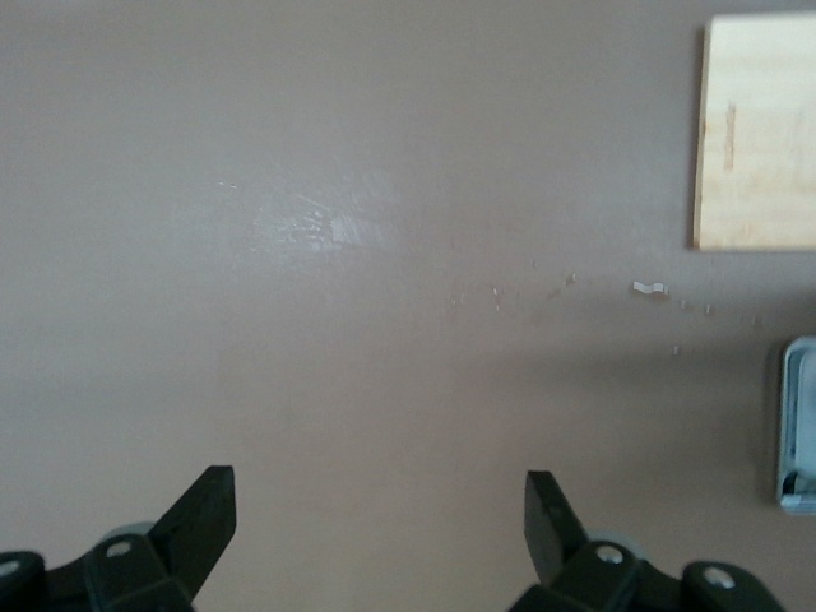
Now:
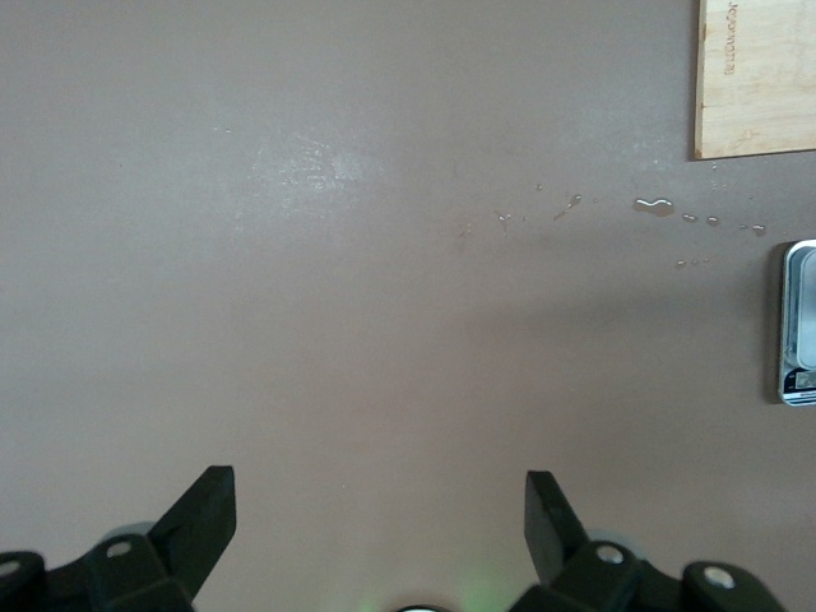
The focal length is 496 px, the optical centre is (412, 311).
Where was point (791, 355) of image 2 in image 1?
[789, 456]
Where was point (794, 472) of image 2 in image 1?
[795, 583]
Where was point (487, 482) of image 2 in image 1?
[464, 562]
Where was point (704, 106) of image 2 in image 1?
[703, 198]
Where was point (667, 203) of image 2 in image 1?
[663, 289]
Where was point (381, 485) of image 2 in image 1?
[353, 555]
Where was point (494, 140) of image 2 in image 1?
[492, 215]
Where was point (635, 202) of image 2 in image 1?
[631, 286]
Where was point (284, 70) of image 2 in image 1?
[293, 134]
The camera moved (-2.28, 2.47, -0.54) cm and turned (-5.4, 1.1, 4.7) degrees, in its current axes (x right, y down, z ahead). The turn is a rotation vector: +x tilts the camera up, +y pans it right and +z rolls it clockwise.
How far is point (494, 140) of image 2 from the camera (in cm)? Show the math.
In image 1: (492, 215)
Lens distortion: small
Without the rotation = (492, 215) rotated by (5.4, -1.1, -4.7) degrees = (474, 160)
Parallax in x = 474 - 494 = -20 px
Pixels from centre = 474 - 412 = 62 px
Depth = (focal length × move right - pixels from centre × move ahead) / parallax = (496 × (-2.28) - 62 × (-0.54)) / (-20) = (-1130.88 - (-33.48)) / (-20) = -1097.4 / (-20) = 54.9 cm
